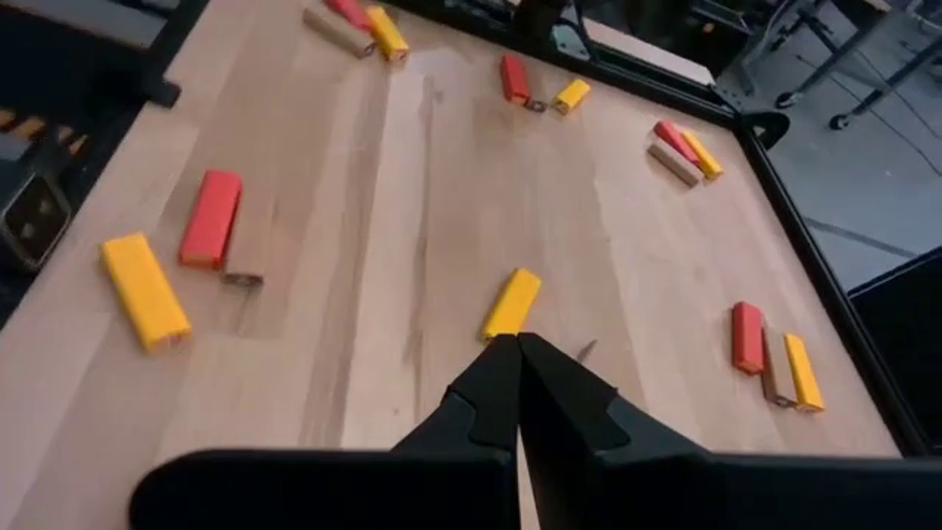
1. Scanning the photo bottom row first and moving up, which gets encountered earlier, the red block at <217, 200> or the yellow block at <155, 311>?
the yellow block
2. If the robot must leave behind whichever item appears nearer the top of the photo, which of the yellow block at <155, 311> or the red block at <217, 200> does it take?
the yellow block
